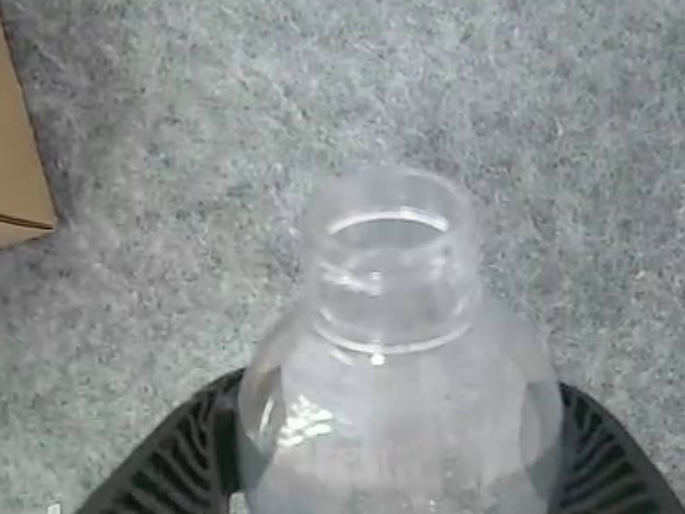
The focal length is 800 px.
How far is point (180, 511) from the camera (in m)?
0.097
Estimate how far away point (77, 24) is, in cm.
21.9
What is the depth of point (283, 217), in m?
0.217
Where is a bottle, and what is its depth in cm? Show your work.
Location: (399, 399)
Endpoints: (241, 429), (559, 429)
Size in pixels = 559 − 241 = 318 px
Physical size ≈ 4.7 cm
Distance = focal length × physical size ÷ size in pixels = 800 × 4.7 ÷ 318 = 11.8 cm
